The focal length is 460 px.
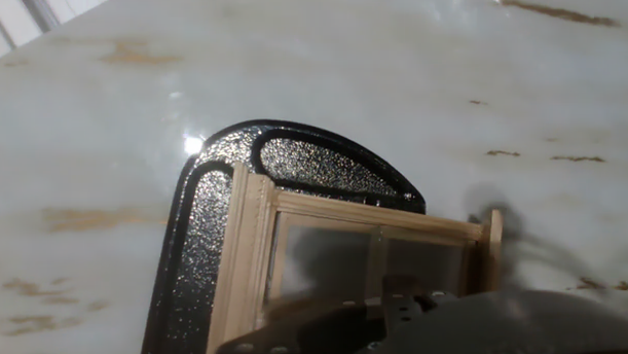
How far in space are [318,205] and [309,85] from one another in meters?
0.077

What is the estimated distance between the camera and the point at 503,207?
0.959 feet

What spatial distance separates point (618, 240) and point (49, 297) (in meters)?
0.345

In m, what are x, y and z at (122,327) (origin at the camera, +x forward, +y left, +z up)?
(0.256, 0.105, -0.082)

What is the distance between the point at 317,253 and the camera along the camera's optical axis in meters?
0.260

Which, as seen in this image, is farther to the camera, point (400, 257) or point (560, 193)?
point (560, 193)

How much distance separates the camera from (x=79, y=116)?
261mm

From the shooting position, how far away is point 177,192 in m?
0.255

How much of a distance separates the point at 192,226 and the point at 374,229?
10.0 centimetres

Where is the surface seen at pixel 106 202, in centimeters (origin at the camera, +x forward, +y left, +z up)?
(26.0, 11.5, -1.4)

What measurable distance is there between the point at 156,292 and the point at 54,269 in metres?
0.057

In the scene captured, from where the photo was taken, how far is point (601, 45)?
309mm

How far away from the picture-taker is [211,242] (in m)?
0.255

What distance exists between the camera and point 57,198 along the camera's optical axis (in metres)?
0.257

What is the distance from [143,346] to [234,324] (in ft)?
0.179

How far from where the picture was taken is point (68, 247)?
25.6cm

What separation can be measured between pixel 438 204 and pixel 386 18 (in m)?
0.120

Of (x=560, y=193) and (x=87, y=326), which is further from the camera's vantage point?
(x=560, y=193)

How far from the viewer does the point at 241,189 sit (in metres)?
0.238

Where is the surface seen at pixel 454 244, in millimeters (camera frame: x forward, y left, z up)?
(256, -78, -37)

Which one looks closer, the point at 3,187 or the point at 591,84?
the point at 3,187
